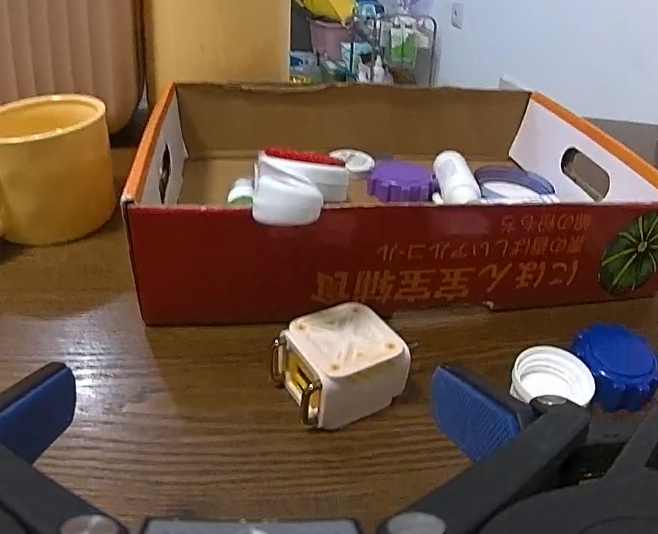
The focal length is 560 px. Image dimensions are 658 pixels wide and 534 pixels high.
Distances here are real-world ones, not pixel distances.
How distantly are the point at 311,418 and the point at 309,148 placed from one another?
29.8 centimetres

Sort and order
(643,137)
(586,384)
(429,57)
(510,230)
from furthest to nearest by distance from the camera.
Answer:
(429,57), (643,137), (510,230), (586,384)

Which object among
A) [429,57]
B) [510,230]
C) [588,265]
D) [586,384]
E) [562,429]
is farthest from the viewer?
[429,57]

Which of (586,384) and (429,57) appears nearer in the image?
(586,384)

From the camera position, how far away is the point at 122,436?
0.22 m

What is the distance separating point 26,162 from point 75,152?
32 millimetres

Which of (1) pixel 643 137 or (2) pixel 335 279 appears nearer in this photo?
(2) pixel 335 279

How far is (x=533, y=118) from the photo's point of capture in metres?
0.47

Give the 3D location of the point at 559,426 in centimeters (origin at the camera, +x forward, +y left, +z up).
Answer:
(9.1, -4.2, -2.9)

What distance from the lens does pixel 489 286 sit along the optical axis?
29.5cm

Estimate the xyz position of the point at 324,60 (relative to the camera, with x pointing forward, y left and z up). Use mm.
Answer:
(2677, 6, 1033)

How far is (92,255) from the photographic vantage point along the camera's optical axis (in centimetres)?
32.9

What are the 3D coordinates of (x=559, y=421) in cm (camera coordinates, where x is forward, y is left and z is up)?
(9.3, -4.2, -2.8)

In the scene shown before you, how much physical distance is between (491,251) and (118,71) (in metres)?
0.35

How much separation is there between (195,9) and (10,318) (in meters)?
0.30

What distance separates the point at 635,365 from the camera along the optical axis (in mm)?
249

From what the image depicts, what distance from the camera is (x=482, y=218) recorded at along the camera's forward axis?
0.27m

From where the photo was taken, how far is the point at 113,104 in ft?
1.48

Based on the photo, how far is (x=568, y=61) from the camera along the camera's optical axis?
1.22 m

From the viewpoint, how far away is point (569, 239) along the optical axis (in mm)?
286

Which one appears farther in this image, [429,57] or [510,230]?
[429,57]

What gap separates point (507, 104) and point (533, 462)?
457 mm

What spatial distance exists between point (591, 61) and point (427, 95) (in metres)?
0.91
